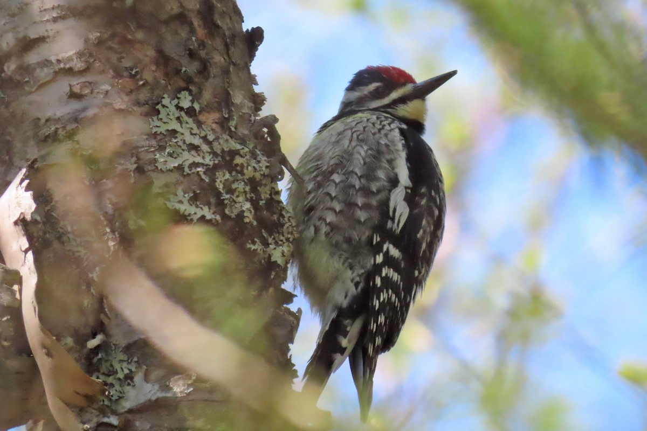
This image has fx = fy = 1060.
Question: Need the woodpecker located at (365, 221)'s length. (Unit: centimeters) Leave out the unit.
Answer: 19.0

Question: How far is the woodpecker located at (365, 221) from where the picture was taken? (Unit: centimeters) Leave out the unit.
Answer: 56.6

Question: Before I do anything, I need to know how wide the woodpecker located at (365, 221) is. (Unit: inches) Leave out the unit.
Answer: 3.2

